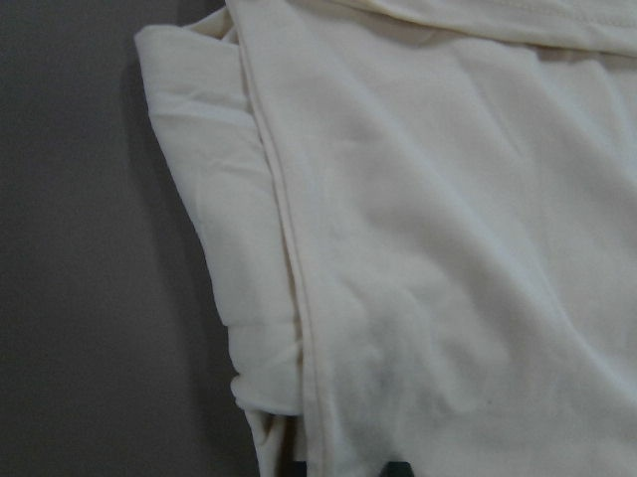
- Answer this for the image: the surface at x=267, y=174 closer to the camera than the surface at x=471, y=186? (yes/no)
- Yes.
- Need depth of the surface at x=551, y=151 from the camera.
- 19.3 centimetres.
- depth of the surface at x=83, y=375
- 15.4 centimetres.
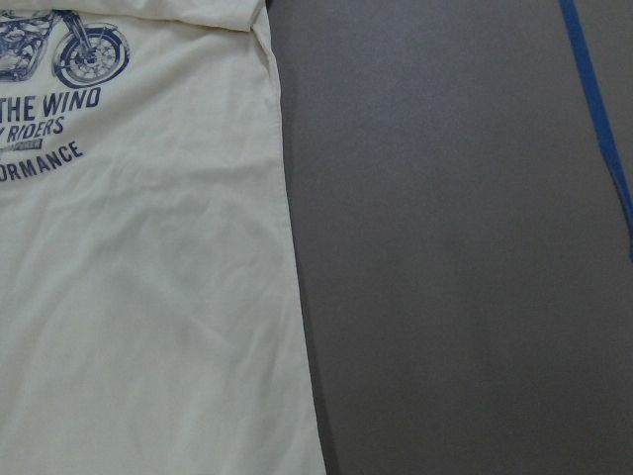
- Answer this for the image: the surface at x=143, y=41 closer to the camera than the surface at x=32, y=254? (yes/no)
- No.
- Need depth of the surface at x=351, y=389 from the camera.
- 24.1 centimetres.
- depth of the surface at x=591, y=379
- 23.7 centimetres.
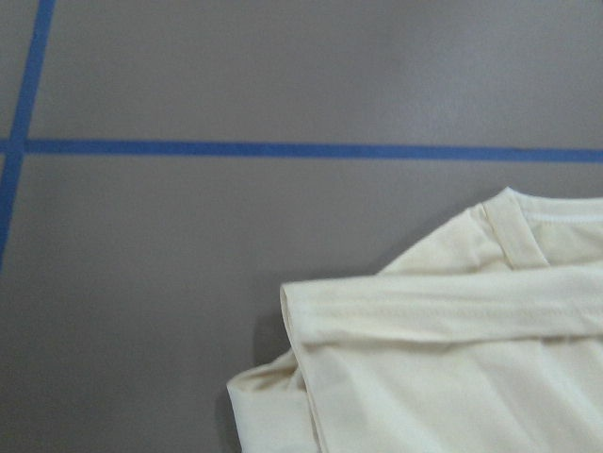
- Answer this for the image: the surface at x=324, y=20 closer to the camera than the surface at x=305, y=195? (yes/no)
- No.
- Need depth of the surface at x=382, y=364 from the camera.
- 21.7 centimetres.
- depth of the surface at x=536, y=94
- 29.2 centimetres.
